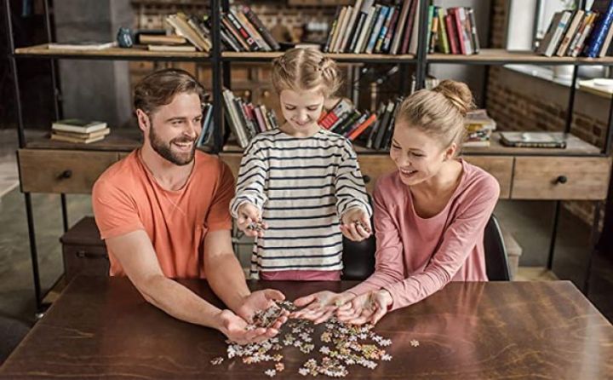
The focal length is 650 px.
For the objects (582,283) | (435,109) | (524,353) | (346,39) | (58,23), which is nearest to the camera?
(524,353)

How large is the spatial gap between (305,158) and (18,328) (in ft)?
6.24

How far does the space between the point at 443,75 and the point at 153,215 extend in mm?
4346

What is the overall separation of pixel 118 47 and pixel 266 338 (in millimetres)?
2060

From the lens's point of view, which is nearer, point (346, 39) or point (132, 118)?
point (346, 39)

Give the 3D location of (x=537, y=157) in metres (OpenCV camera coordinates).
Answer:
(1.07, -0.15, 3.02)

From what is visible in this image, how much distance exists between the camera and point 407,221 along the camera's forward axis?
1.94m

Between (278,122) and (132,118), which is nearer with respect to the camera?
(278,122)

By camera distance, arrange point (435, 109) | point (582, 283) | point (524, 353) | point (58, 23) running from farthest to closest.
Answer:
point (58, 23) → point (582, 283) → point (435, 109) → point (524, 353)

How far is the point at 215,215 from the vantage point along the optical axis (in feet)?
6.46

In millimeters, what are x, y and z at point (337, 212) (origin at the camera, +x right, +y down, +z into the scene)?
(94, 68, 1962)

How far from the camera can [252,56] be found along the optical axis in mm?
2865

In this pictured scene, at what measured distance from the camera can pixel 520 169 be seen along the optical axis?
9.93 feet

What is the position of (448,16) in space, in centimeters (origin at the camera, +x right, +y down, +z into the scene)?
(64, -78, 293)

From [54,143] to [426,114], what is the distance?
1994 mm

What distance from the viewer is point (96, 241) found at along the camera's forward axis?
3023 mm

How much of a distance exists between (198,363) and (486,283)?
0.86m

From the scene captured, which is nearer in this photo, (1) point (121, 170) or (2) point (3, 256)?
(1) point (121, 170)

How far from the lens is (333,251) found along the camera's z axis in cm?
203

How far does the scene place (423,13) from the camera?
2816 mm

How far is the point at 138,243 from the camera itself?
181 centimetres

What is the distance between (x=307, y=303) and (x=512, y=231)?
3.21m

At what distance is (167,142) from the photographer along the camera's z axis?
1905mm
